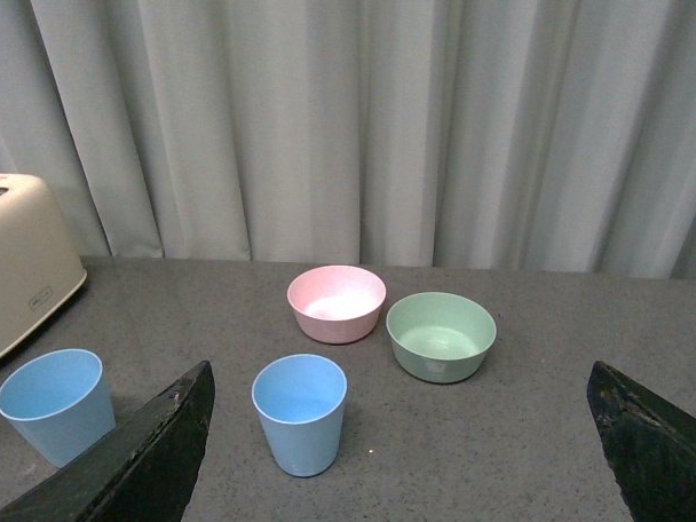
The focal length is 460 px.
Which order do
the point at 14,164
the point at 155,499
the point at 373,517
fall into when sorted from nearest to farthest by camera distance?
the point at 155,499
the point at 373,517
the point at 14,164

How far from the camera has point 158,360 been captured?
20.43 inches

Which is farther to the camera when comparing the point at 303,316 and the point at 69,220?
the point at 69,220

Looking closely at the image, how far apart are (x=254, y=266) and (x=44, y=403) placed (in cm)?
34.9

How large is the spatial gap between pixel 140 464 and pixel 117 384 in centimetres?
47.9

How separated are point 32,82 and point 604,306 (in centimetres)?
80.1

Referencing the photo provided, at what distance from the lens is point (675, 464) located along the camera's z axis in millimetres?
74

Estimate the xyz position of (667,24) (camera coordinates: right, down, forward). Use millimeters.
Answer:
(369, -273, 522)

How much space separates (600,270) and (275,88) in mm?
562

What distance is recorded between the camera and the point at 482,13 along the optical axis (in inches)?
21.36

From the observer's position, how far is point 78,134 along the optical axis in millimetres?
602

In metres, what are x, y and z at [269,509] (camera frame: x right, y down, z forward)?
(-0.063, 0.200, 0.360)

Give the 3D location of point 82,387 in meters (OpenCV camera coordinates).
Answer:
(-0.240, 0.114, 0.410)

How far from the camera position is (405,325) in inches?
21.56

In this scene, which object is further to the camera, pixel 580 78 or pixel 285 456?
pixel 580 78

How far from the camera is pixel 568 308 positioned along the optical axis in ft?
1.971

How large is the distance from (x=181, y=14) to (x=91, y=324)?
0.392 meters

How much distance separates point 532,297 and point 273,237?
38.7 cm

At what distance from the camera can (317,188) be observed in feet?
2.062

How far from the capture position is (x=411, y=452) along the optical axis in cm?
40.7

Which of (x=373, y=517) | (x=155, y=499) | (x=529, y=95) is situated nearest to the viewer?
(x=155, y=499)

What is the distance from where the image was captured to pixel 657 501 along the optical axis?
7.8 centimetres

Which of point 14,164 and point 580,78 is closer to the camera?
point 580,78
